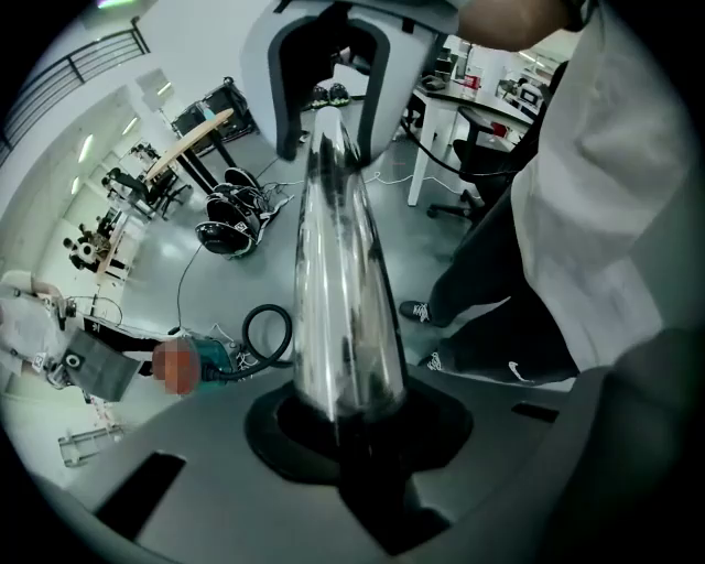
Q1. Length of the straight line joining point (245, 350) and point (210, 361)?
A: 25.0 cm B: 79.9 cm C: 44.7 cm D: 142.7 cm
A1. A

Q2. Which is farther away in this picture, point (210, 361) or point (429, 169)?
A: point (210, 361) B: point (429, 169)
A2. B

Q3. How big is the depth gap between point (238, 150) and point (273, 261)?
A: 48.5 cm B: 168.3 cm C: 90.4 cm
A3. C

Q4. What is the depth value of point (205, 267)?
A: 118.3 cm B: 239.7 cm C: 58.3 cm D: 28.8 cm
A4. A

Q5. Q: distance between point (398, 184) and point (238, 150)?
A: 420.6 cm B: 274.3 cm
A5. B

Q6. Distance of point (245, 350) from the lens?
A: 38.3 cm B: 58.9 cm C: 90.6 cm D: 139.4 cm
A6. C

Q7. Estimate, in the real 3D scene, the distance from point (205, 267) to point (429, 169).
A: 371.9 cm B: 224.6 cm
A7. B

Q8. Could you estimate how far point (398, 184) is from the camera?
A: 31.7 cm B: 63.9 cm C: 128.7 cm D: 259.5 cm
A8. C

